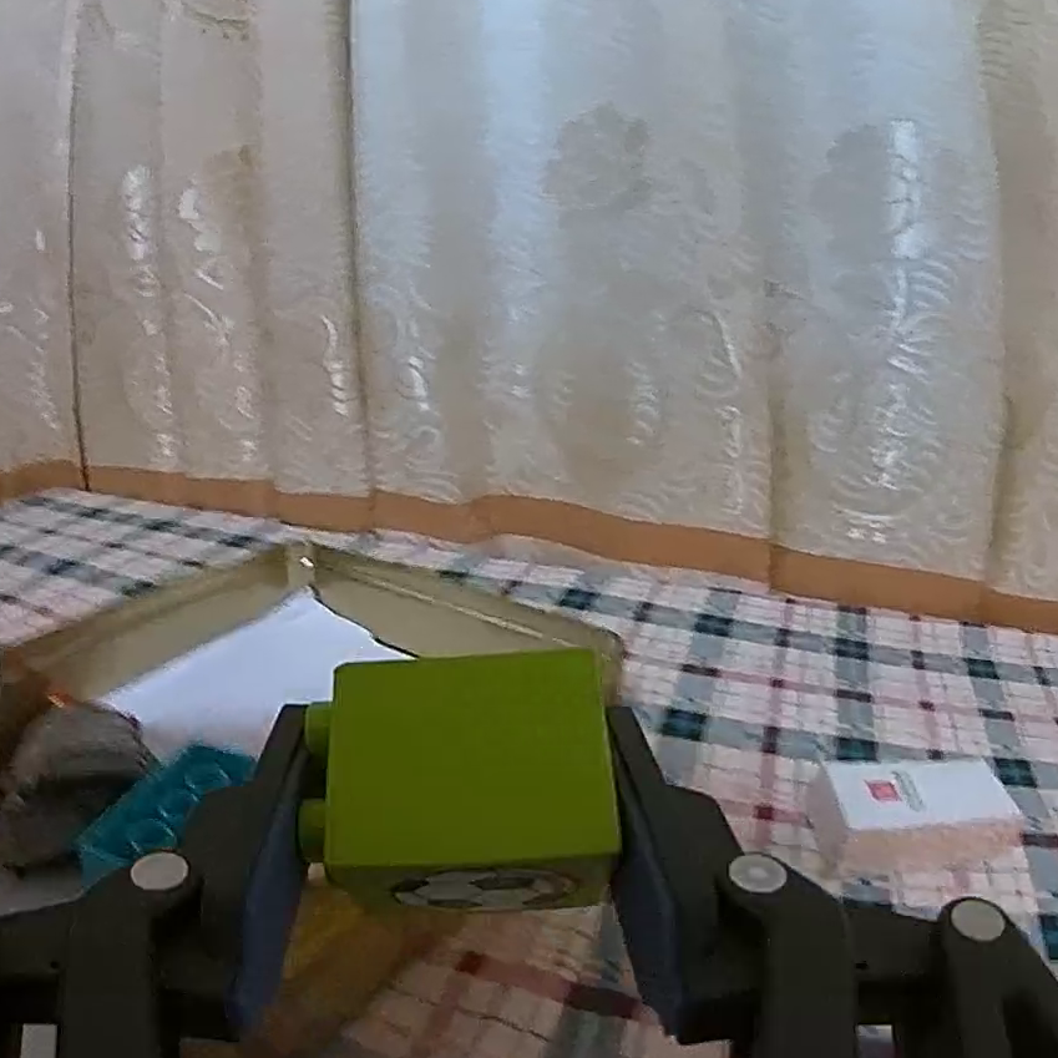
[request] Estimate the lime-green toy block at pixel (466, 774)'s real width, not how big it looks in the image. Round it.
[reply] ~4 cm
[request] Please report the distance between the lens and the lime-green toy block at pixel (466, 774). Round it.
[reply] ~10 cm
